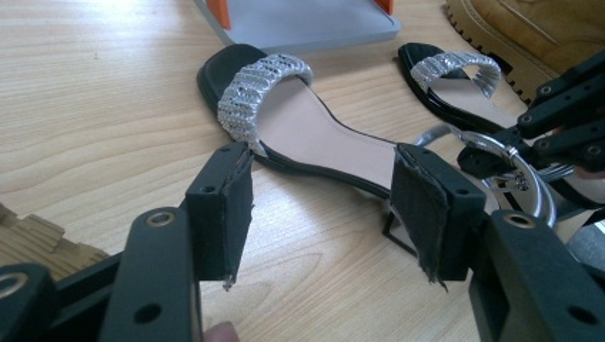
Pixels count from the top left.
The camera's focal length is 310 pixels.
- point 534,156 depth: 7.5 inches
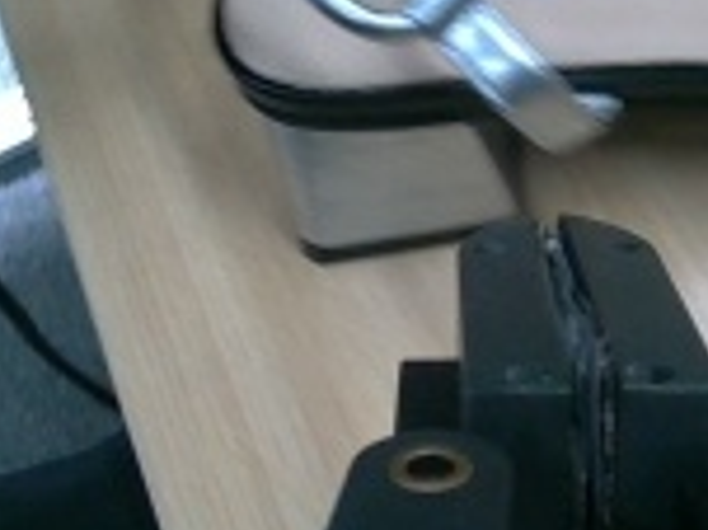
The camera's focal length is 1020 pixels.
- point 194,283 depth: 8.9 inches
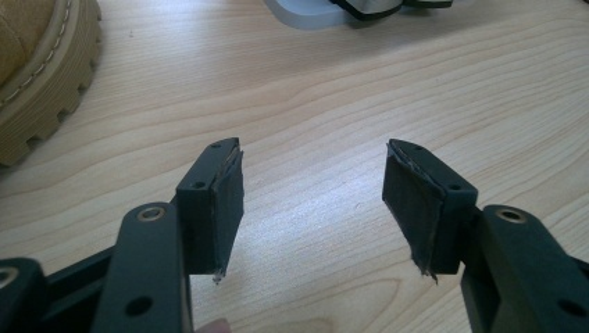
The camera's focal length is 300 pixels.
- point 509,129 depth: 8.4 inches
